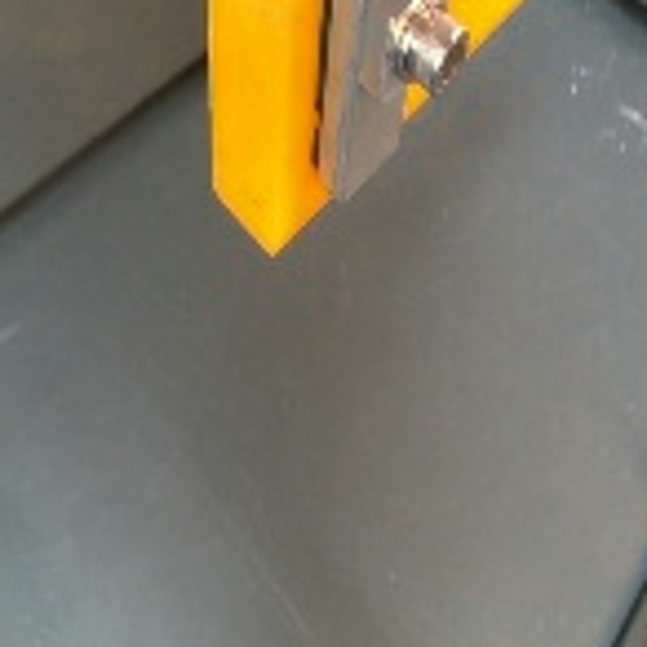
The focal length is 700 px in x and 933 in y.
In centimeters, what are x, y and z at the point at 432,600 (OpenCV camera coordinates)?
(3.1, 6.0, 20.8)

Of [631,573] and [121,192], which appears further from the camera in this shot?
[121,192]

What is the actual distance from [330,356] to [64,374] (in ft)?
0.286

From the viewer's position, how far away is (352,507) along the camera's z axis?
8.50 inches

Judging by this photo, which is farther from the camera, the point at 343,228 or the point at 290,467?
the point at 343,228

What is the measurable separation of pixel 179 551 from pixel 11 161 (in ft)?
0.381

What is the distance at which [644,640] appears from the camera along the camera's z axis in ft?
0.674

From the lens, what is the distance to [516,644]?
0.678ft

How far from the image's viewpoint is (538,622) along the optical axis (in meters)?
0.210

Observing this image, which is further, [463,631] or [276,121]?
[463,631]

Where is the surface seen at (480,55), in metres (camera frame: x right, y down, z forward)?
(0.067, -0.087, 0.299)

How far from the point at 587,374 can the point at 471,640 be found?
0.267 feet

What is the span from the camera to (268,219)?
0.144 meters

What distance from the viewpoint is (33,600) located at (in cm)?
19.4

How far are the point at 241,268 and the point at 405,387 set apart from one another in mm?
64

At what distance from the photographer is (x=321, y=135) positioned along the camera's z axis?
0.440 ft

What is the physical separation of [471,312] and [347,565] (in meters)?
0.081

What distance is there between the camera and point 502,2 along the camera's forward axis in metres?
0.177

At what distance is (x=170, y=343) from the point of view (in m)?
0.229

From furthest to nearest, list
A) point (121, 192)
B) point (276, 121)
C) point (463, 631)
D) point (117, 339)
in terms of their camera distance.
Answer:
point (121, 192) → point (117, 339) → point (463, 631) → point (276, 121)

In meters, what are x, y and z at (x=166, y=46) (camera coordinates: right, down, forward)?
(-0.061, -0.080, 0.260)

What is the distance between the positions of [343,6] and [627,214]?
0.193 m

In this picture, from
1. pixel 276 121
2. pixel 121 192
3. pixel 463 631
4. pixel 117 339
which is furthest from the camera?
pixel 121 192
